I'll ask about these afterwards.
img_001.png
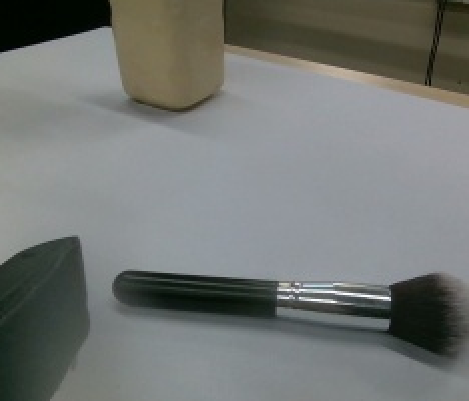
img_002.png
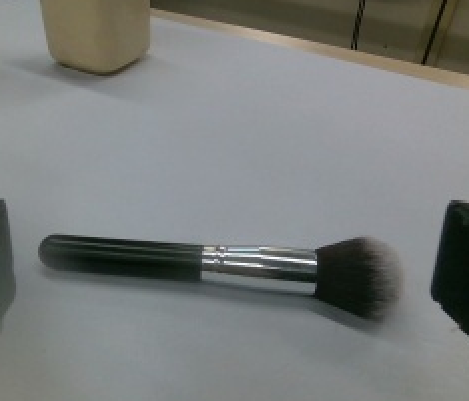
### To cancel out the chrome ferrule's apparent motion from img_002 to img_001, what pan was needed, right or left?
Right.

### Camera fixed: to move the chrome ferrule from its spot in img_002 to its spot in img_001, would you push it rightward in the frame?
Yes.

